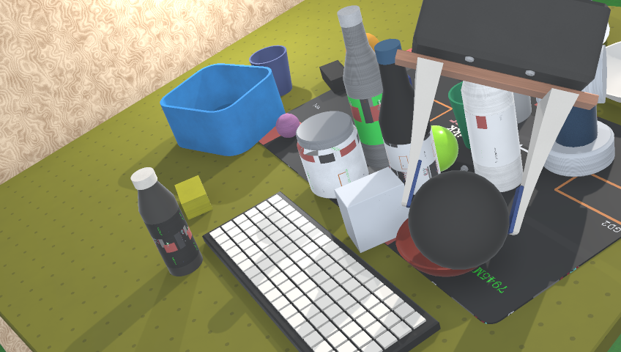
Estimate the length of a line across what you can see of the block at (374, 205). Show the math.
Real size ≈ 8.5 cm
Opposite edges: (362, 177), (389, 240)
Apparent size = √((389 − 362)² + (240 − 177)²) = 69 px
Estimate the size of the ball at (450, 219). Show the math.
Real size ≈ 5.4 cm
Opposite edges: (408, 219), (508, 219)
Apparent size = 508 − 408 = 100 px
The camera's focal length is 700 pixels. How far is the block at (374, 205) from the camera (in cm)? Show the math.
Depth = focal length × real size ÷ apparent size = 700 × 8.5 ÷ 69 = 86.2 cm
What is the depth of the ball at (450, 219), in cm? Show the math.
Depth = focal length × real size ÷ apparent size = 700 × 5.4 ÷ 100 = 37.8 cm
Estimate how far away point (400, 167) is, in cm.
85.1
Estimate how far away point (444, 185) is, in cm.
38.4
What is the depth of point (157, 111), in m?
1.385
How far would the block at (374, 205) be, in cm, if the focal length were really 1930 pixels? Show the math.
Depth = focal length × real size ÷ apparent size = 1930 × 8.5 ÷ 69 = 237.8 cm
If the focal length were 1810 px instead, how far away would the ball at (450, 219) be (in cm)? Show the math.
Depth = focal length × real size ÷ apparent size = 1810 × 5.4 ÷ 100 = 97.7 cm
